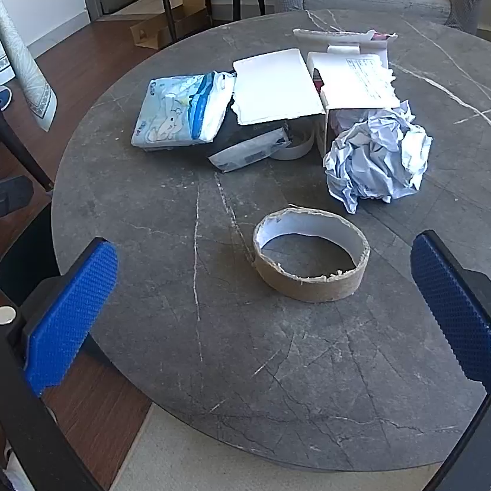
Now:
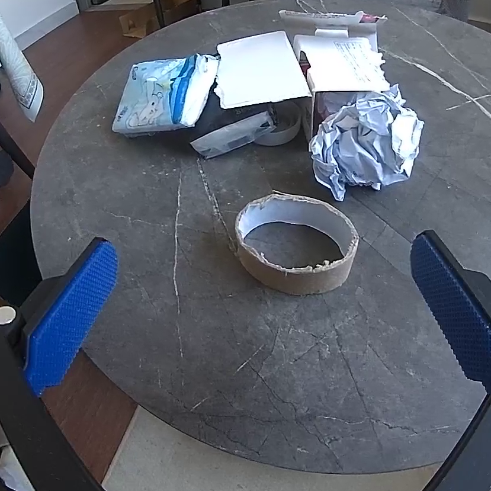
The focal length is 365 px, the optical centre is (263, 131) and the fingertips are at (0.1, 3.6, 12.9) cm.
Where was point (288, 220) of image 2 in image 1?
[303, 232]
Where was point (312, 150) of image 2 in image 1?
[326, 166]
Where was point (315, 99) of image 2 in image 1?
[329, 116]
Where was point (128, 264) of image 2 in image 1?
[147, 273]
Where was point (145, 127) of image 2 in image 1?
[164, 142]
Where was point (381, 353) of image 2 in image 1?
[390, 357]
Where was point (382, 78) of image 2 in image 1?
[392, 95]
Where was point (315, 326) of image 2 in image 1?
[328, 331]
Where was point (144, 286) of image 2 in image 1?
[164, 295]
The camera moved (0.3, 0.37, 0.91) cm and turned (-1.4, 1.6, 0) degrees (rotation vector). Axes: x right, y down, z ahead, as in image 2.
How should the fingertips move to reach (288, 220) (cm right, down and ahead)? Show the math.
In image 1: (303, 232)
Lens distortion: small
Corrected for the turn = (303, 232) rotated by (1.4, -1.6, 0) degrees = (292, 222)
Shift in x = 292 - 288 = 4 px, too small to triangulate
Estimated depth ≈ 18.2 cm
Right of the camera ≈ 1.3 cm
Down from the camera ≈ 4.6 cm
Offset = (right, down, depth) - fingertips = (1.3, 4.6, 18.2) - (0.1, 3.6, 12.9) = (1.2, 1.0, 5.3) cm
Between the fingers? no
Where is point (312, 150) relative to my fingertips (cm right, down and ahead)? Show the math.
In image 1: (326, 166)
Lens distortion: small
Corrected for the turn = (326, 166) rotated by (1.4, -1.6, 0) degrees = (315, 157)
Shift in y = 157 - 150 = 7 px, too small to triangulate
Estimated depth ≈ 17.6 cm
Right of the camera = (x - centre x) × depth / focal length = (312 - 263) × 17.6 / 365 = 2.4 cm
Down from the camera = (y - centre y) × depth / focal length = (150 - 131) × 17.6 / 365 = 0.9 cm
Offset = (right, down, depth) - fingertips = (2.4, 0.9, 17.6) - (0.1, 3.6, 12.9) = (2.3, -2.7, 4.7) cm
Between the fingers? no
